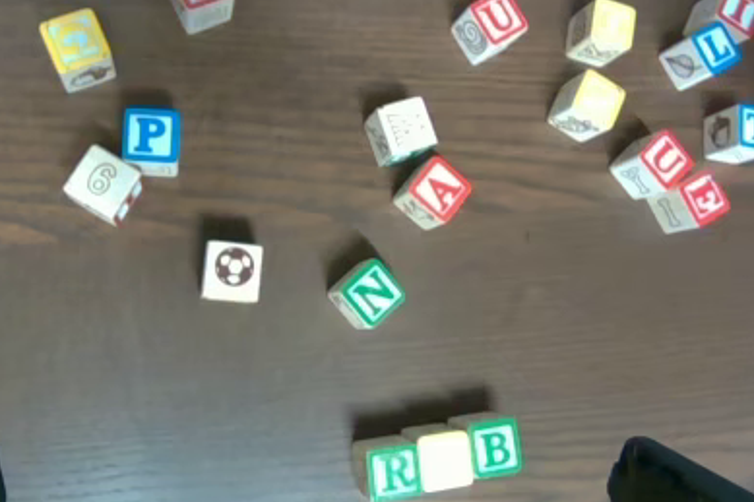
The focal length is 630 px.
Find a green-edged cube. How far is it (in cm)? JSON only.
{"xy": [367, 293], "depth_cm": 35.3}
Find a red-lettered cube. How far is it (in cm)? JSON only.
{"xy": [437, 190], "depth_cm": 36.7}
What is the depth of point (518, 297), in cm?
40.1
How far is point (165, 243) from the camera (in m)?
0.36
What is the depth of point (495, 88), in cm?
41.7
